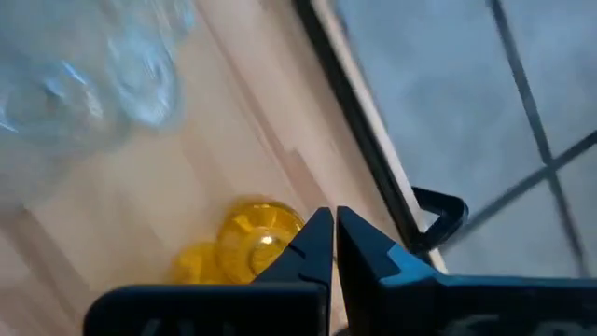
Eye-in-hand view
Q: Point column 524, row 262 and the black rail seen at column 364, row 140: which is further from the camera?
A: My answer is point column 524, row 262.
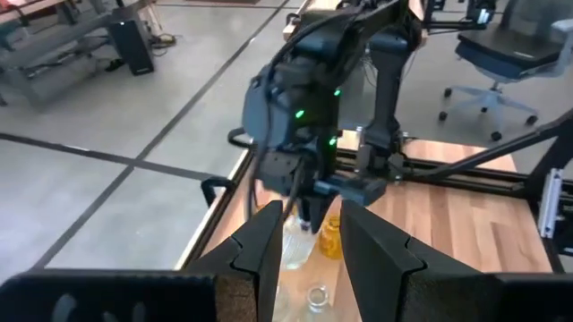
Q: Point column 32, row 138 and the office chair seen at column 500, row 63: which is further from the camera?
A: My answer is point column 32, row 138.
